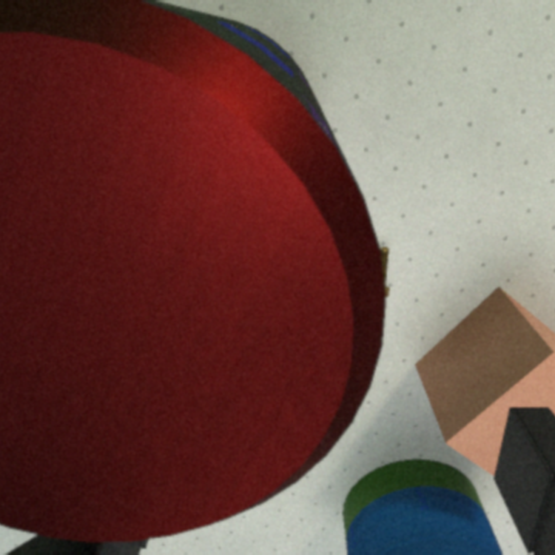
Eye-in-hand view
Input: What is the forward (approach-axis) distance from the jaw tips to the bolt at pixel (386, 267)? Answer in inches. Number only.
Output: 2.9
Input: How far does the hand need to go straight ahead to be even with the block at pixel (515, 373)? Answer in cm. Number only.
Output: 3.8
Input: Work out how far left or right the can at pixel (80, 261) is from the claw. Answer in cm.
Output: 2.9 to the left
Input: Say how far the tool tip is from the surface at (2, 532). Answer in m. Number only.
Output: 0.201
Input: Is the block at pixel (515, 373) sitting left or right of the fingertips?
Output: right
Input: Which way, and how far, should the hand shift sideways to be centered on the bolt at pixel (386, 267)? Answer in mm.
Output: 23 to the right
